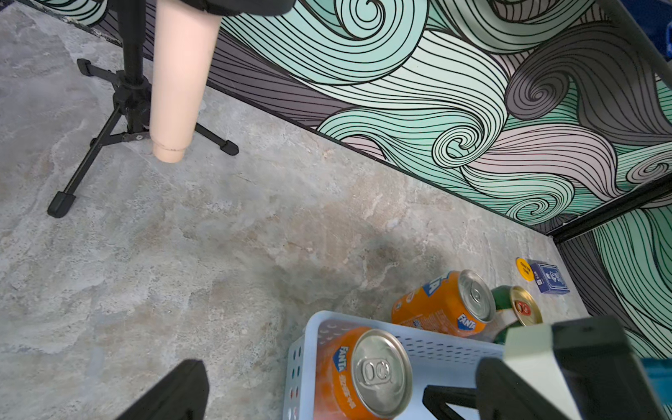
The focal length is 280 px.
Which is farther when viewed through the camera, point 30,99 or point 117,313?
point 30,99

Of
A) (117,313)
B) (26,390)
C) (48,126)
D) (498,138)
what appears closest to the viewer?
(26,390)

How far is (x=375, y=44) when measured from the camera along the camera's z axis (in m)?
0.42

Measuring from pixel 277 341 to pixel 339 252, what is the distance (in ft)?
0.45

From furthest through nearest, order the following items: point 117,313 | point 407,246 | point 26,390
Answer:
point 407,246, point 117,313, point 26,390

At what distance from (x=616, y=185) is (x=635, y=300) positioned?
0.25 m

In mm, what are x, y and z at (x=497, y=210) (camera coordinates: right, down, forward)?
(423, 1, 729)

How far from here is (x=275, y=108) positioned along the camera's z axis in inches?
19.37

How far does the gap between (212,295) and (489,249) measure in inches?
20.99

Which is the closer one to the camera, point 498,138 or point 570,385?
point 570,385

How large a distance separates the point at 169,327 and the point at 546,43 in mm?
598

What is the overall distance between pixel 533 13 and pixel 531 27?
18mm

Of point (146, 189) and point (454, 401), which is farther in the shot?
point (146, 189)

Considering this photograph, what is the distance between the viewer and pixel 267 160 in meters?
0.41

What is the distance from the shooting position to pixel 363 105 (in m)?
0.49

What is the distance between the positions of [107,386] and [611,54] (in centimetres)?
73.2

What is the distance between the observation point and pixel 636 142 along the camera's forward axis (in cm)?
56.4

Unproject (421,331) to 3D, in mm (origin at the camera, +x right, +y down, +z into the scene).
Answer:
(84, 112, 275)

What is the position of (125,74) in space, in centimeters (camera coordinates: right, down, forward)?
(-19.1, -11.5, 26.0)

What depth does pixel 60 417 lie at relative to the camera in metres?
0.20

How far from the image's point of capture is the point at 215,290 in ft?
0.94

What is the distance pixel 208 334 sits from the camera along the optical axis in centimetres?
26.4

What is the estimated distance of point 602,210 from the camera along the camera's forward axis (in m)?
0.72
